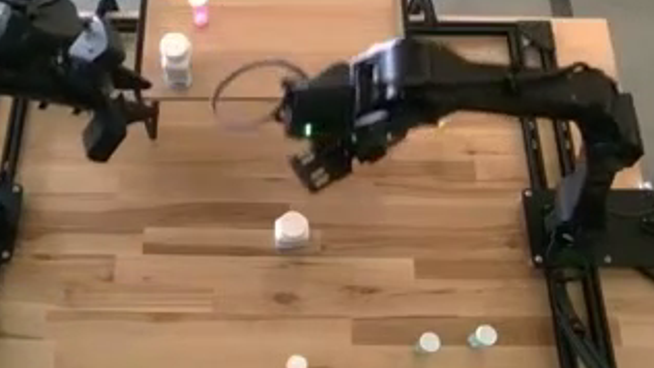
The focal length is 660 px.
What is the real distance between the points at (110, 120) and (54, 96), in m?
0.073
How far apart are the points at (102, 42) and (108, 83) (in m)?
0.113
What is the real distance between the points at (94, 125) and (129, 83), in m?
0.115
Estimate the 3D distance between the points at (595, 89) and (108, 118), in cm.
49.9
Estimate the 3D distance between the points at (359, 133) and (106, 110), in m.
0.281
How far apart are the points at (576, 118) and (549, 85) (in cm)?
4.6
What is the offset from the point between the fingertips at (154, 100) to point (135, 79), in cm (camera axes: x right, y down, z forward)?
-2.2, -2.6, -0.8
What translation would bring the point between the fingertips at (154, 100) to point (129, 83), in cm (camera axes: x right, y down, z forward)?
-3.1, -2.1, -0.5
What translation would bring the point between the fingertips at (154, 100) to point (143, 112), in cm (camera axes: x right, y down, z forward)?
-0.7, 1.7, -3.7
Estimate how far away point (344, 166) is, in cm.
76.8
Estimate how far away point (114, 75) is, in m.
0.827
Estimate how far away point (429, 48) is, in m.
0.615
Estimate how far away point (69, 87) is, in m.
0.746
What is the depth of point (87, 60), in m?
0.731
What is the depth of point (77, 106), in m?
0.772
